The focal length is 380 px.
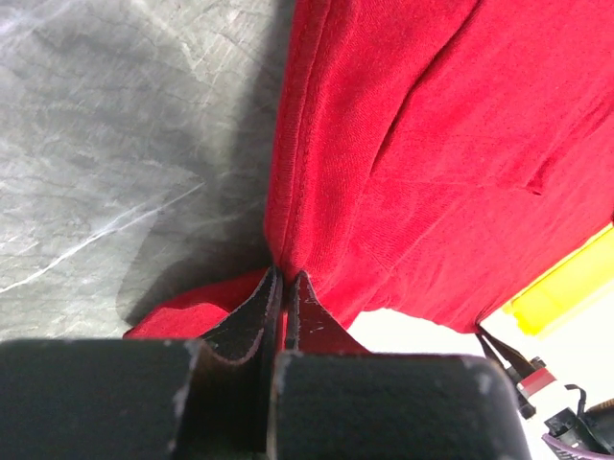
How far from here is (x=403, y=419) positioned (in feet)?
0.098

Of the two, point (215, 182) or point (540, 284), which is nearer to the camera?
point (215, 182)

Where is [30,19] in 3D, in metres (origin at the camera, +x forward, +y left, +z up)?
(0.086, 0.064, 0.049)

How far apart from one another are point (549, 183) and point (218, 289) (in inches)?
11.04

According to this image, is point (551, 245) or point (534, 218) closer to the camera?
point (534, 218)

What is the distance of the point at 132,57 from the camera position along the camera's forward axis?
10.2 centimetres

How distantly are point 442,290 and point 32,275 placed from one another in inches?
13.27

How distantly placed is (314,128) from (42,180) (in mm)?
89

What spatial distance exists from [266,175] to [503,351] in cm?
52.3

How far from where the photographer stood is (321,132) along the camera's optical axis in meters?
0.141

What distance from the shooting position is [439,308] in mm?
416

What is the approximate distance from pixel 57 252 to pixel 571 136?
307 millimetres

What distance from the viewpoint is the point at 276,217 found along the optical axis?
0.145 metres

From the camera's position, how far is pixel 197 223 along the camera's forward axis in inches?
6.20

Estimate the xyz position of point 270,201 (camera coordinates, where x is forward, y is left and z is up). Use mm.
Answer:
(147, 14, 12)

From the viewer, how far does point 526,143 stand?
9.00 inches

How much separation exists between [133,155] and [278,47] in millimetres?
59

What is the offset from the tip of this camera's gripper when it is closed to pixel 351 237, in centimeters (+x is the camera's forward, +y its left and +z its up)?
(6.6, -3.2, 1.5)

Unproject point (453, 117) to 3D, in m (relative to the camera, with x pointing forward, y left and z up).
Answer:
(0.176, -0.070, 0.054)

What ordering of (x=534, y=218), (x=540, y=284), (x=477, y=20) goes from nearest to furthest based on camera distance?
1. (x=477, y=20)
2. (x=534, y=218)
3. (x=540, y=284)

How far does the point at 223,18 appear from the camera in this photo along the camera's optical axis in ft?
0.346

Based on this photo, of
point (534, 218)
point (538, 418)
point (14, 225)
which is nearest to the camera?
point (14, 225)

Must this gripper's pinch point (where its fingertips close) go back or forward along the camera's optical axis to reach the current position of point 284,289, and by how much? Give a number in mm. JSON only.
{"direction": "back", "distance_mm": 25}

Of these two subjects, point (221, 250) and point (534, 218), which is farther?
point (534, 218)

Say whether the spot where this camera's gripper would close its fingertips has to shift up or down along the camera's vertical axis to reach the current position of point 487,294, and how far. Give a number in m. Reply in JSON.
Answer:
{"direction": "down", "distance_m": 0.062}

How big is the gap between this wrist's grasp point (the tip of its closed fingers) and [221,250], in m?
0.045

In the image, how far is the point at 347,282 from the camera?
9.81 inches
